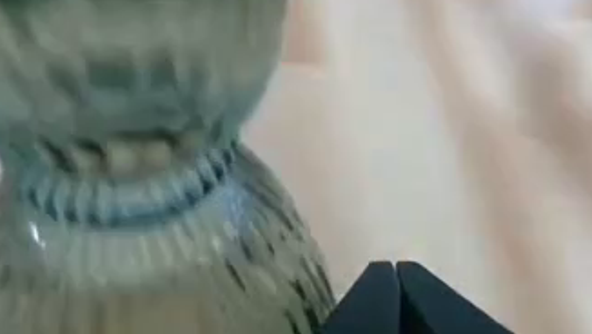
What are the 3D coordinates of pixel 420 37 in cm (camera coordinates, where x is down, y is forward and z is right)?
(-4.5, 20.3, 4.3)

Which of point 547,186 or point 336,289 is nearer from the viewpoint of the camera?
point 336,289

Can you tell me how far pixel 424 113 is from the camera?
17.4 centimetres

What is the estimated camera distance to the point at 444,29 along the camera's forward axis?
0.679ft

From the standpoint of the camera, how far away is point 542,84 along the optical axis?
189 millimetres

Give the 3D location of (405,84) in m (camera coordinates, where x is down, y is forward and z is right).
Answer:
(-0.026, 0.182, 0.034)

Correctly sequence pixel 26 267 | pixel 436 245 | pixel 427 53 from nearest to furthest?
pixel 26 267 < pixel 436 245 < pixel 427 53

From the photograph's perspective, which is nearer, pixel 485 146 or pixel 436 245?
pixel 436 245

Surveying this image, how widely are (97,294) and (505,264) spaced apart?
91 millimetres

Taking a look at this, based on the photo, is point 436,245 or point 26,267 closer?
point 26,267

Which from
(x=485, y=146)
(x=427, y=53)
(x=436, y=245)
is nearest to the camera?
(x=436, y=245)

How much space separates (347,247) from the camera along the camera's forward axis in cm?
13.6

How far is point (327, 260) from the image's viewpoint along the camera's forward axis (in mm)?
133

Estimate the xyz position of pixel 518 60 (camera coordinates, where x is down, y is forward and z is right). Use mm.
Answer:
(-37, 198, 77)

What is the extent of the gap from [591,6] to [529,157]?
10.6 cm

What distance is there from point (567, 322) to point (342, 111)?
0.082 m

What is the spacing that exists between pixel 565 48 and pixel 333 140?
105 millimetres

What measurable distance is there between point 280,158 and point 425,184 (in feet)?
0.127

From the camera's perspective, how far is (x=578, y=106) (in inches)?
7.20

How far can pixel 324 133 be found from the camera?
0.536 ft

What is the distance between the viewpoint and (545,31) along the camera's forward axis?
214 mm

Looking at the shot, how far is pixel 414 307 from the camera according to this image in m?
0.083
